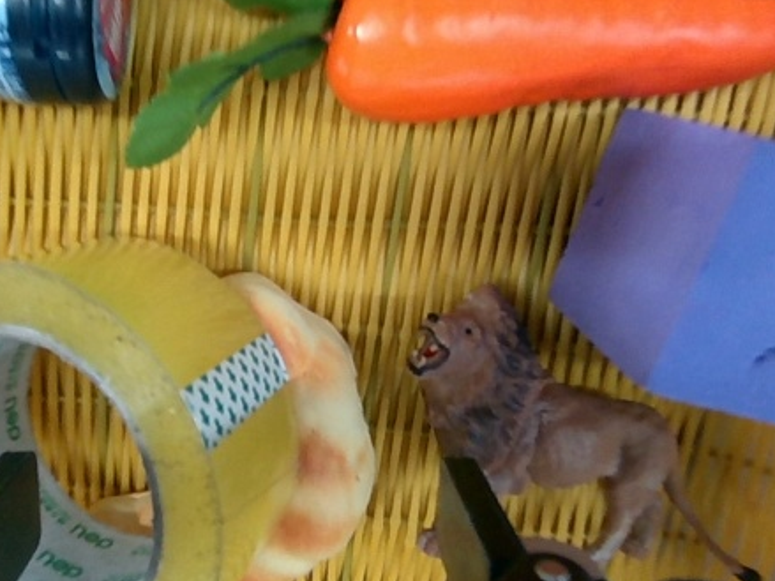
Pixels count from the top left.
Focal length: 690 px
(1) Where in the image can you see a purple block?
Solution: (724, 278)
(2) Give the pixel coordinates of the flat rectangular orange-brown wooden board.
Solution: I don't see the flat rectangular orange-brown wooden board anywhere in the frame.
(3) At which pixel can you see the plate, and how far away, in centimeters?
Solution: I can't tell, because I don't see any plate.
